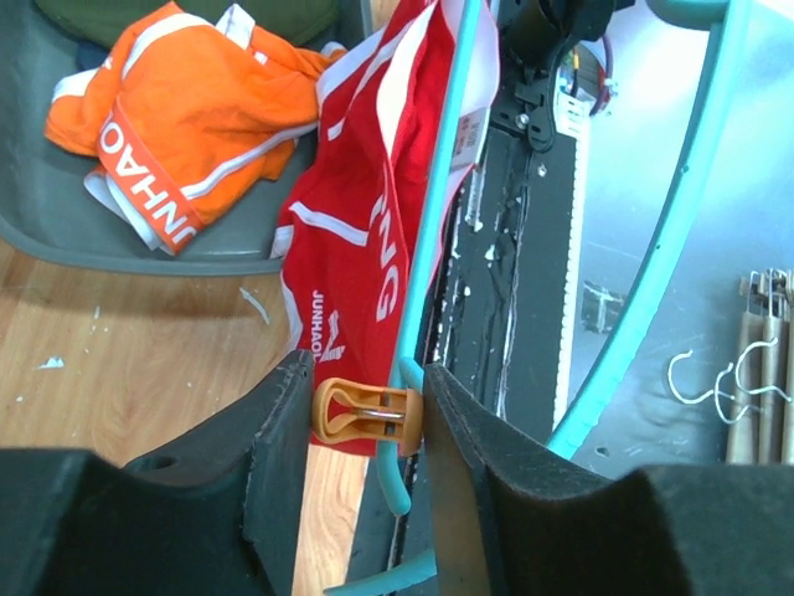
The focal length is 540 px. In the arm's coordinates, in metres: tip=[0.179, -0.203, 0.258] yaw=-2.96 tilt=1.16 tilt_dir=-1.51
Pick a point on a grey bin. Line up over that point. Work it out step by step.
Grey bin: at (37, 207)
Where the gripper would land: (270, 417)
Gap right in the picture ≈ -0.167 m
Gap up in the picture ≈ 0.129 m
Picture right, in the arm's axes = (cos(yaw), sin(yaw)) = (cos(-2.96), sin(-2.96)) = (-0.984, -0.181)
Picture up, in the arm's axes = (-sin(yaw), cos(yaw)) = (0.181, -0.984)
Move = gap right × picture right + gap up × picture up = -0.167 × (-0.984, -0.181) + 0.129 × (0.181, -0.984) = (0.188, -0.097) m
Target = tip + move = (0.179, -0.203) + (0.188, -0.097) = (0.367, -0.300) m
Distance to move = √(0.188² + (-0.097)²) = 0.212 m
Lined up before the move (within 0.02 m)? 0.212 ≥ 0.02, so no
